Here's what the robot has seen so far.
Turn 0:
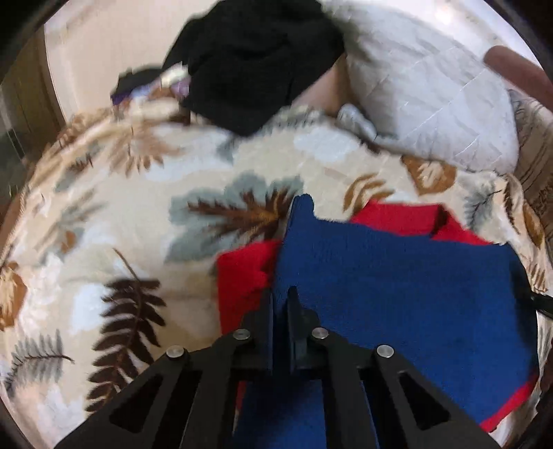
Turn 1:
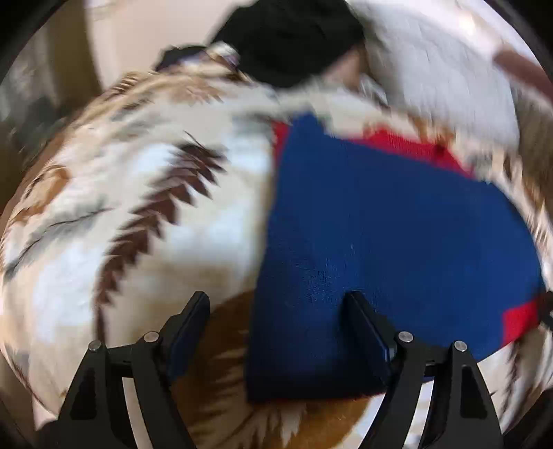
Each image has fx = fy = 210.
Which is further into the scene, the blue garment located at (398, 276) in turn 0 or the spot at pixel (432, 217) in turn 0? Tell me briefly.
My answer is the spot at pixel (432, 217) in turn 0.
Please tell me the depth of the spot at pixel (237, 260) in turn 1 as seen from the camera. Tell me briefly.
Roughly 0.143 meters.
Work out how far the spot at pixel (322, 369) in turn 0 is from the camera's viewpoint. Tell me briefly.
Roughly 0.062 meters from the viewpoint.
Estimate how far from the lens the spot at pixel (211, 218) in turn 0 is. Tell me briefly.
Somewhere near 0.203 meters.
